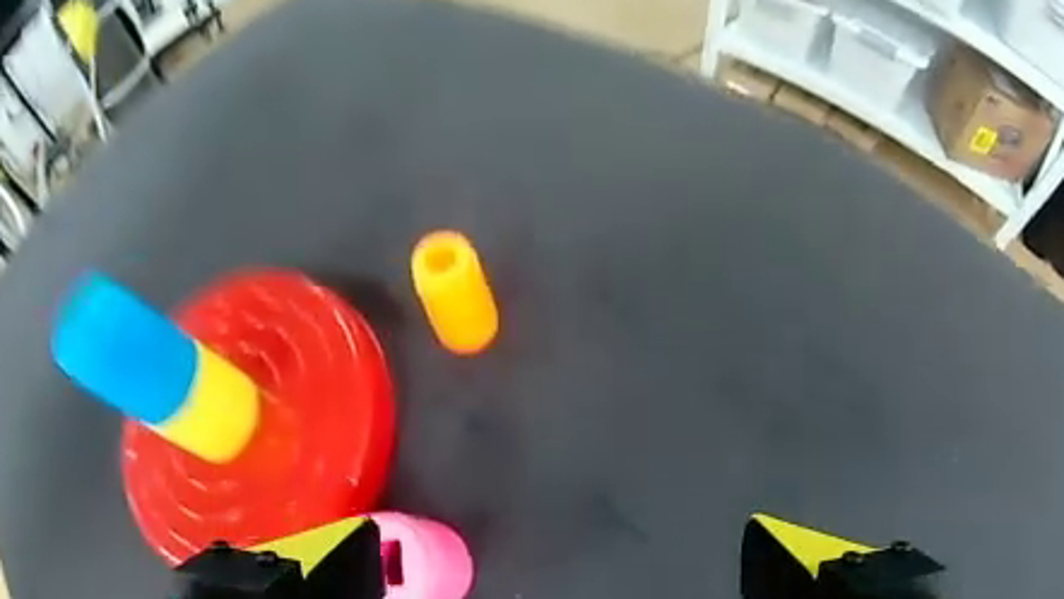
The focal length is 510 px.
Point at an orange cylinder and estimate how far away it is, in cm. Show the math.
Pixel: (448, 273)
Opposite edges: (424, 305), (485, 280)
Size in the image = sqrt((485 - 424)**2 + (305 - 280)**2) = 66 px
True size ~ 2.8 cm
Depth = focal length * true size / size in the image = 510 * 2.8 / 66 = 21.6 cm
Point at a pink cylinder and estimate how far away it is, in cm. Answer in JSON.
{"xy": [436, 561], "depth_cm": 16.0}
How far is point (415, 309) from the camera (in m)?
0.252
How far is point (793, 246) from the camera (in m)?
0.265
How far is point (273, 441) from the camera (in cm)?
19.6
